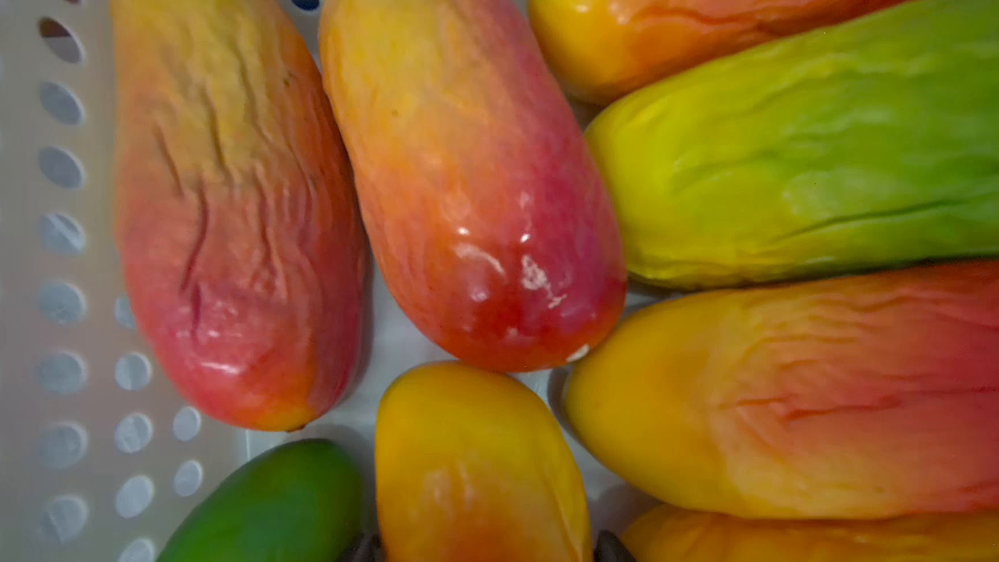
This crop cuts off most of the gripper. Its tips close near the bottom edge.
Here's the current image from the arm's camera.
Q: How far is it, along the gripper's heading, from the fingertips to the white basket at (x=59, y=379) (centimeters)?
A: 0.8 centimetres
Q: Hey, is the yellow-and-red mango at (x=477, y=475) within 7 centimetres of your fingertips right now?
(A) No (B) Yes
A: (B) Yes
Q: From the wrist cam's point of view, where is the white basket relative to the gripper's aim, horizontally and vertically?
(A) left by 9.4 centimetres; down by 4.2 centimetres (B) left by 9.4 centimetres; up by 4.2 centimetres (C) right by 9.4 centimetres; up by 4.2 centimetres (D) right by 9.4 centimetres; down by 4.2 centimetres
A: (B) left by 9.4 centimetres; up by 4.2 centimetres
